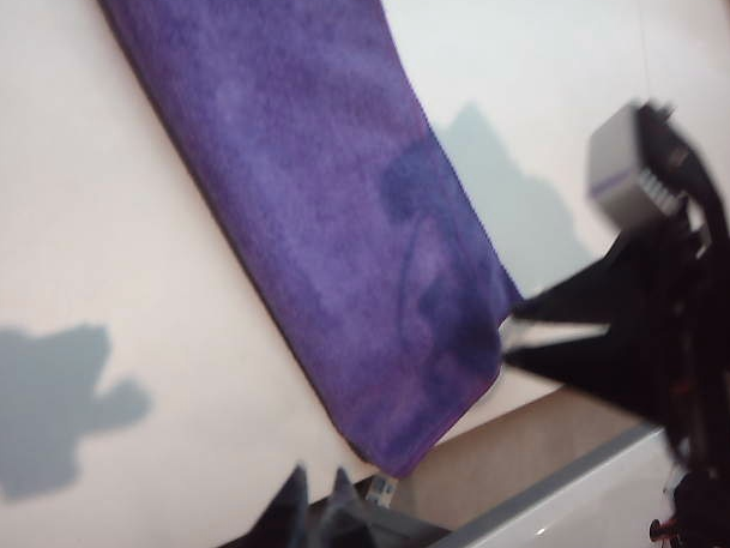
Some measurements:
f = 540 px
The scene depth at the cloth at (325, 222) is 28.8 cm.
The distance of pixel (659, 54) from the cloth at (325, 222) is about 41.4 cm.
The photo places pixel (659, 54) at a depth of 51.1 cm.
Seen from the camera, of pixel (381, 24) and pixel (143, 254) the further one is pixel (381, 24).
